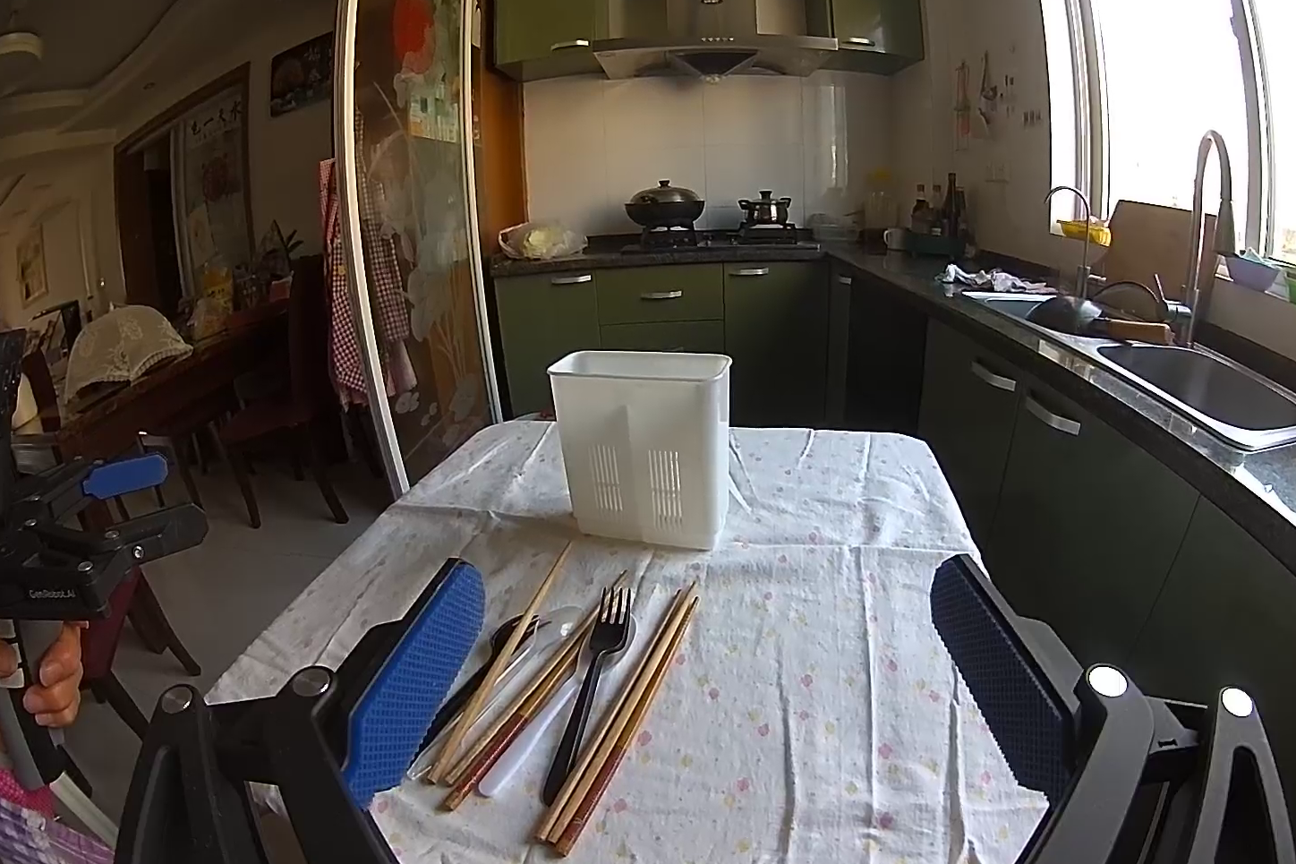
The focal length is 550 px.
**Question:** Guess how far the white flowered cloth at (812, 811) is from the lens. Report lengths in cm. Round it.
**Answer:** The depth is 23 cm.

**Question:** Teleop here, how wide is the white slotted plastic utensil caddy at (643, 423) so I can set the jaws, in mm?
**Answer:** Something like 139 mm.

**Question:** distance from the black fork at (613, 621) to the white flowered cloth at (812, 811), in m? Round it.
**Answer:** It comes to 0.19 m.

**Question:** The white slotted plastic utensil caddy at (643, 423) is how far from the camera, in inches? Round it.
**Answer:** Its depth is about 17 in.

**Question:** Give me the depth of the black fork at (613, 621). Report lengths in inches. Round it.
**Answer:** Depth: 15 in.

